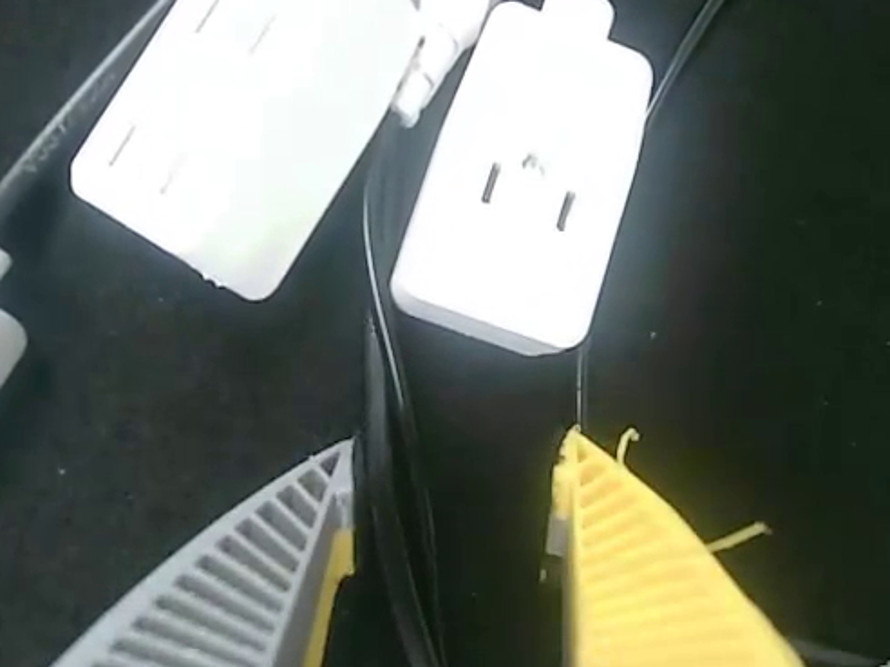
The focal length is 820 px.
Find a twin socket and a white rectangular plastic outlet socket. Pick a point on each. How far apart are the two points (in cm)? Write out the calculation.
Twin socket: pixel (255, 102), depth ≈ 11.7 cm
White rectangular plastic outlet socket: pixel (520, 174), depth ≈ 12.6 cm
Gap in the image plane ≈ 3.9 cm
Depth gap = 12.6 - 11.7 = 0.9 cm
Total distance = sqrt(gap in the image plane^2 + depth gap^2) = sqrt(3.9^2 + 0.9^2) = 4.0 cm
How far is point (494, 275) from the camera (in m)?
0.124
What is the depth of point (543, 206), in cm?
12.6
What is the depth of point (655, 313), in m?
0.149
